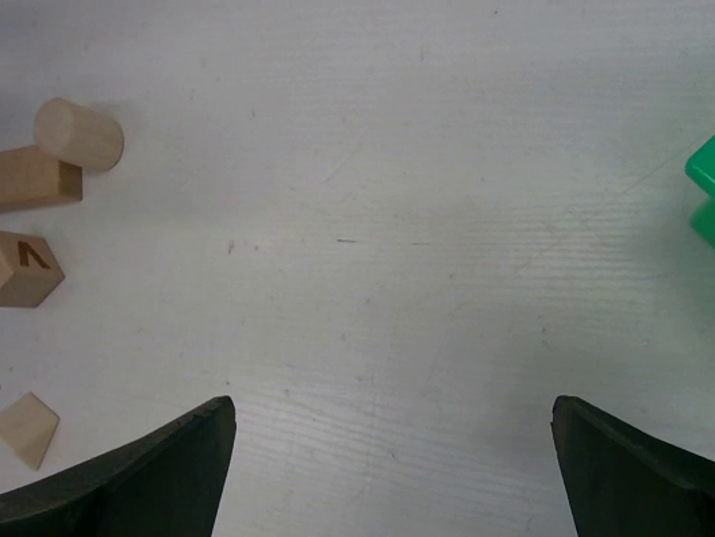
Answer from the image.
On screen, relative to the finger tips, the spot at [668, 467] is lower.
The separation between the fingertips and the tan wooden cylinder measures 0.233 metres.
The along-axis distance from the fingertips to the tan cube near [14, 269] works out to 0.122 metres.
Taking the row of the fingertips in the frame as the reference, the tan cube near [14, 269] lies above it.
